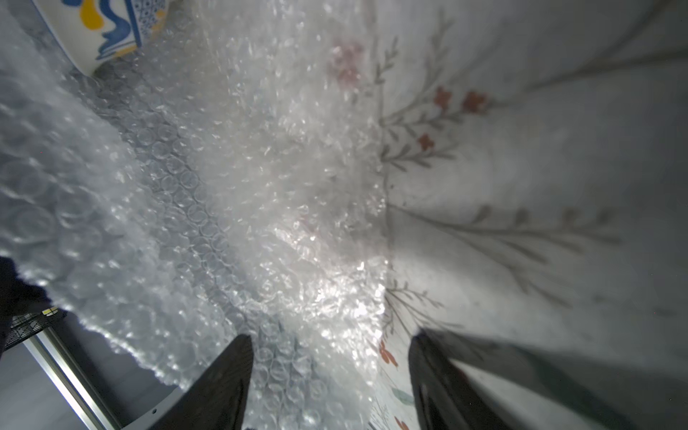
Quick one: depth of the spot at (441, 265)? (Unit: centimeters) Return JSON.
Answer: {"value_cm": 7.1}
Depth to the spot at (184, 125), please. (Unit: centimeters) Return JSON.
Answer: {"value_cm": 12.5}
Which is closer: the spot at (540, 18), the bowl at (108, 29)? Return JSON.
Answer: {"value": "spot at (540, 18)"}
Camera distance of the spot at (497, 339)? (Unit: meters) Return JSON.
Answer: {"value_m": 0.065}
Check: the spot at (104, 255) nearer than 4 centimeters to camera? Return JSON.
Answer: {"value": false}
